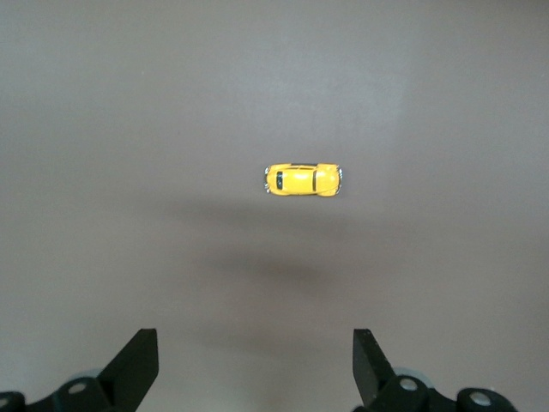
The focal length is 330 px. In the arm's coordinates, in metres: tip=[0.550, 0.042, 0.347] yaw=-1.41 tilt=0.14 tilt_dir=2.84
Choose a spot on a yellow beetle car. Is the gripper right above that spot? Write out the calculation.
Yellow beetle car: at (286, 179)
Going straight down, the gripper lands at: (283, 206)
Offset right in the image ≈ 0.007 m
Offset up in the image ≈ 0.040 m
Image right, in the arm's axes = (cos(yaw), sin(yaw)) = (cos(-1.41), sin(-1.41)) = (0.160, -0.987)
Image up, in the arm's axes = (-sin(yaw), cos(yaw)) = (0.987, 0.160)
Move = offset right * image right + offset up * image up = 0.007 * (0.160, -0.987) + 0.040 * (0.987, 0.160) = (0.041, -0.001) m
Goal = tip + move = (0.550, 0.042) + (0.041, -0.001) = (0.591, 0.041) m
Distance to move = sqrt(0.041^2 + (-0.001)^2) = 0.041 m
Lined up (within 0.02 m)? 0.041 >= 0.02, so no
